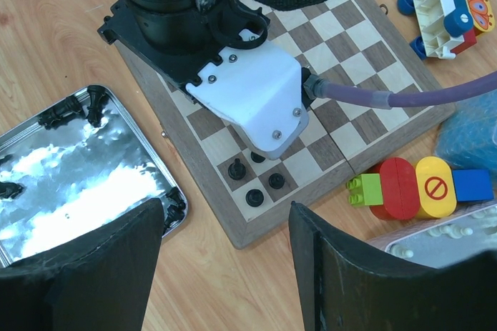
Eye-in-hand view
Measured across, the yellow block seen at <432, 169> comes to 3.7 cm.
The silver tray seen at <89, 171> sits 32.5 cm from the camera.
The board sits 34.6 cm from the camera.
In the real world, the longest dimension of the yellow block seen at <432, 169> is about 6.2 cm.
